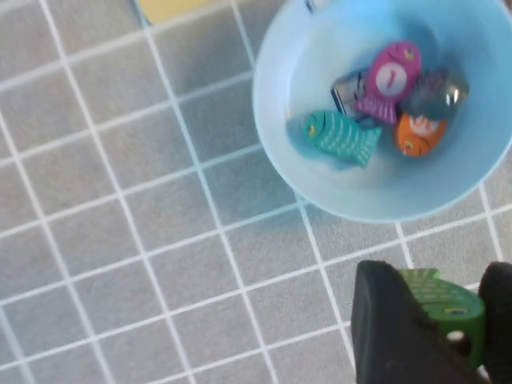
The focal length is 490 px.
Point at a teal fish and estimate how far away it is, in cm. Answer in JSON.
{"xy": [333, 132], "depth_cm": 24.3}
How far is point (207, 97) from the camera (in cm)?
26.1
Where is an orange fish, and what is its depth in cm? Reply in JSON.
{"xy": [418, 135], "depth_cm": 24.4}
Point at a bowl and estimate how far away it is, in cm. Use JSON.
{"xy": [462, 36], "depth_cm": 23.3}
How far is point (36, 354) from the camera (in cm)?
29.0
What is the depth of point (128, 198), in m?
0.271
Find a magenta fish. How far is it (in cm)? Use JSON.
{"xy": [395, 70], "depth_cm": 23.9}
